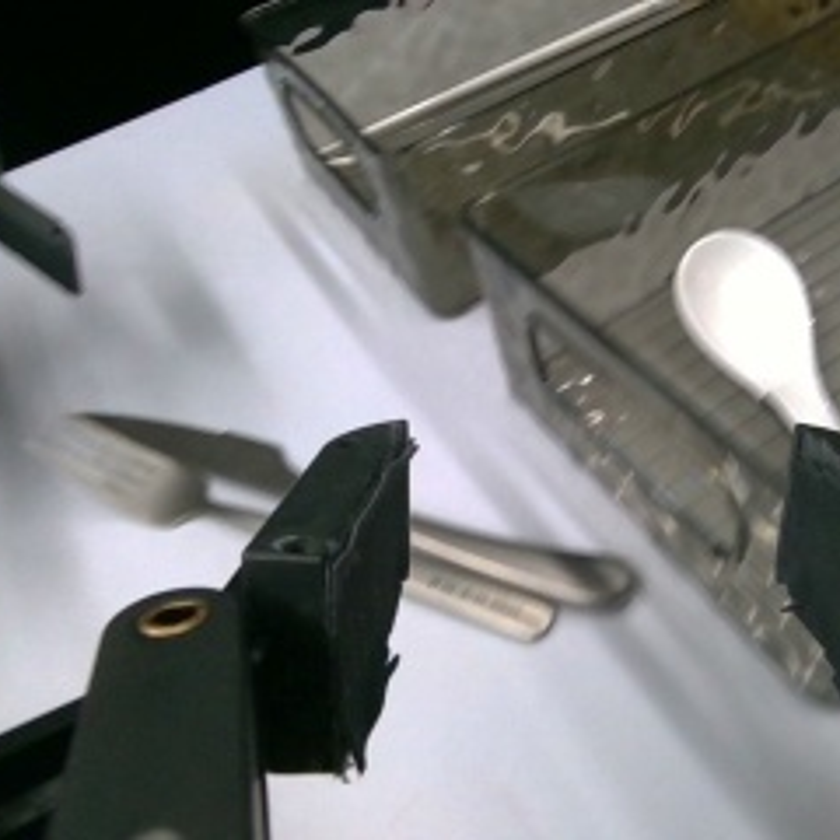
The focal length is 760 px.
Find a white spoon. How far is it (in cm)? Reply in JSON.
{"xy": [740, 288], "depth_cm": 26.2}
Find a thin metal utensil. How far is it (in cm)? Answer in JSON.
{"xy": [141, 481], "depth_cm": 27.0}
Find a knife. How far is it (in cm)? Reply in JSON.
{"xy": [575, 579], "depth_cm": 21.7}
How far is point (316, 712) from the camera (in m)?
0.070
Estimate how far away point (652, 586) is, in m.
0.217
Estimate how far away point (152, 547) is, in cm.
25.6
